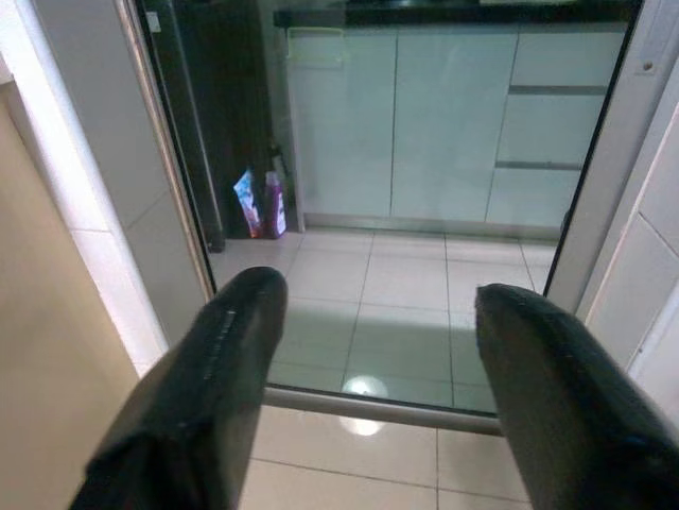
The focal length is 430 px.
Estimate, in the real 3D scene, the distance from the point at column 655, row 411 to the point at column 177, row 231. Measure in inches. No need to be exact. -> ~30in.
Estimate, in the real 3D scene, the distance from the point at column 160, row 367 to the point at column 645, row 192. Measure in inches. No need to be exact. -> ~23in.
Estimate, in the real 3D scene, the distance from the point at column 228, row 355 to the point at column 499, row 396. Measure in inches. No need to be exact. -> ~2in.
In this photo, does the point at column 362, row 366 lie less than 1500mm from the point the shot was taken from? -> Yes.
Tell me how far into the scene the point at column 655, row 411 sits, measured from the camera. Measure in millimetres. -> ~61mm.
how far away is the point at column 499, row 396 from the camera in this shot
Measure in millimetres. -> ~86mm.
